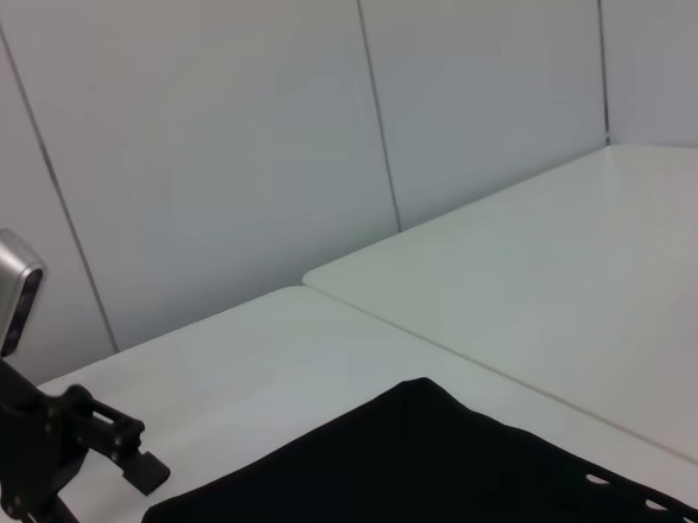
quick check: point (629, 109) or point (405, 495) closer to cam?
Point (405, 495).
distance from camera to the white panelled wall at (205, 158)? If something is missing from the image, reply 'unknown'.
84.8 centimeters.
What's the distance from my viewpoint to point (178, 503)?
50.1 centimeters.
